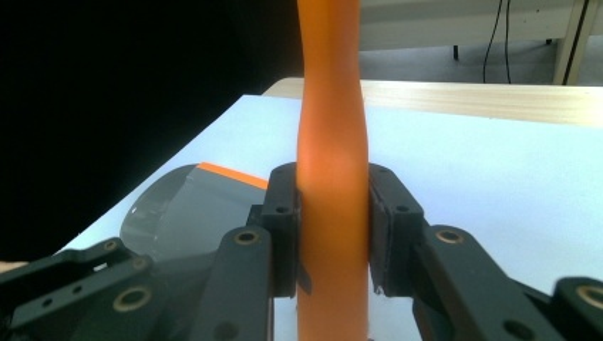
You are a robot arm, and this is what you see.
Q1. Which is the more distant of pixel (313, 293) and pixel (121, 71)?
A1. Pixel (121, 71)

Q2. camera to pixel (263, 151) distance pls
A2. 412 mm

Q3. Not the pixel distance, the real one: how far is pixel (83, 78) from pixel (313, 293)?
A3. 732 mm

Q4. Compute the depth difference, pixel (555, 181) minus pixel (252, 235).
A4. 178 mm

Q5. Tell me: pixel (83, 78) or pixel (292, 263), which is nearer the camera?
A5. Pixel (292, 263)

